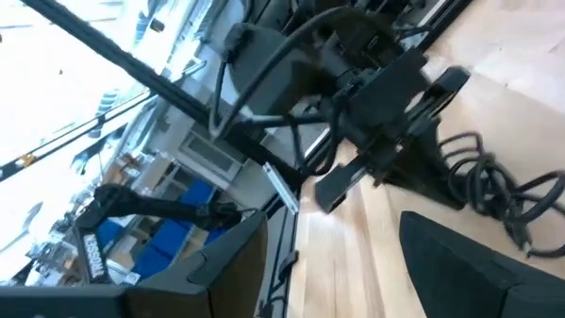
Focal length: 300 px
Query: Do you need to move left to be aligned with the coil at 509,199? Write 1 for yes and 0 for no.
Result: 0
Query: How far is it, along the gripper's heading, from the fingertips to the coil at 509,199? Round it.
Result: Approx. 12 centimeters.
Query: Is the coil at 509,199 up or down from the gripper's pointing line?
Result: Down.
